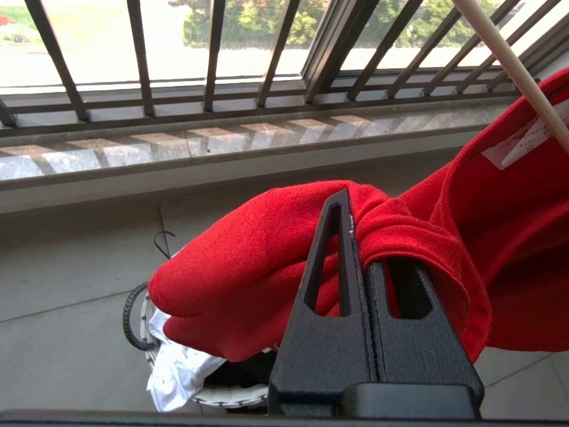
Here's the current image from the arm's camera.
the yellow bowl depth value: Can't see any yellow bowl
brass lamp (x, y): Brass lamp not found
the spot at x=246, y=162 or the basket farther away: The spot at x=246, y=162
